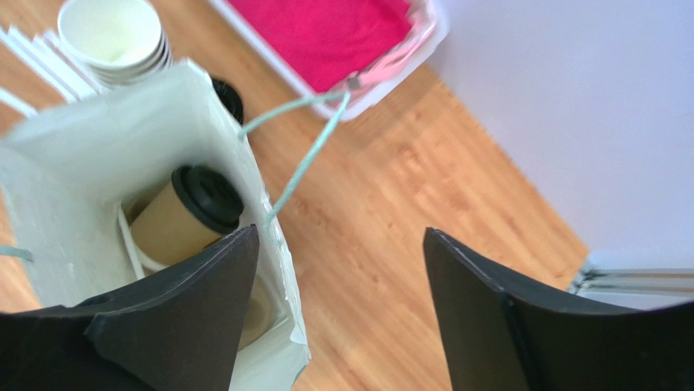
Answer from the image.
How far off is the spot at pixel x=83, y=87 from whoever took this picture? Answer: ~45.3 centimeters.
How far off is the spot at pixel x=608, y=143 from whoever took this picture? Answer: ~48.3 centimeters.
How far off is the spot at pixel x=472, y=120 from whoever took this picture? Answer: ~62.5 centimeters.
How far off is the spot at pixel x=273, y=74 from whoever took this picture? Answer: ~53.5 centimeters.
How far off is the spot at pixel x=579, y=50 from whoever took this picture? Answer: ~43.0 centimeters.
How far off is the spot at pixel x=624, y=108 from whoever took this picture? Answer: ~43.7 centimeters.
